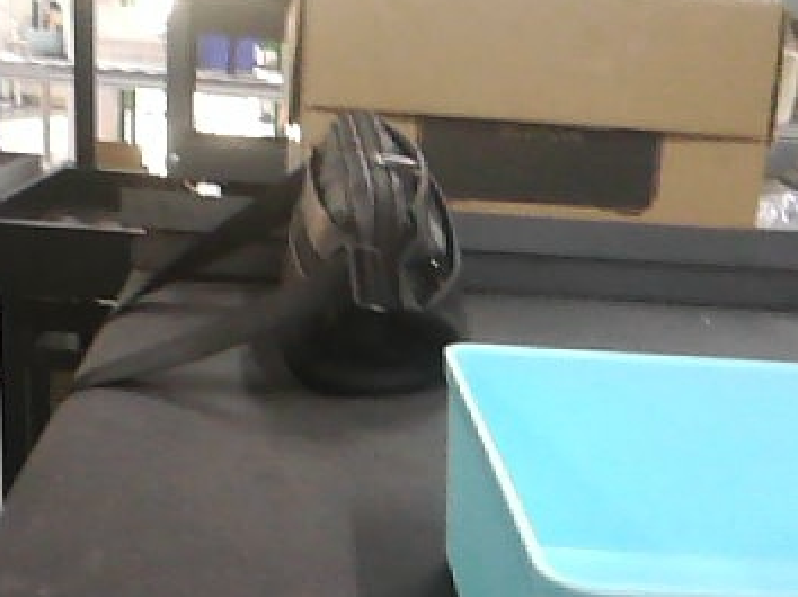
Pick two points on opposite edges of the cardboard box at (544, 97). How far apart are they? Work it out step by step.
Physical size ≈ 47.2 cm
Edge pixels: (291, 77), (772, 115)
Apparent size = √((772 - 291)² + (115 - 77)²) = 482 px
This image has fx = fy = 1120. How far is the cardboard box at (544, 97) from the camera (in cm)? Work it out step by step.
Distance from the camera = focal length × physical size / apparent size = 1120 × 47.2 / 482 = 109.7 cm
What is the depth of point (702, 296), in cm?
113.2
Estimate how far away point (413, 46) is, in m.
1.07
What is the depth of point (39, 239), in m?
1.46
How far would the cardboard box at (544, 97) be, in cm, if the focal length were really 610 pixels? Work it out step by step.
Distance from the camera = focal length × physical size / apparent size = 610 × 47.2 / 482 = 59.7 cm
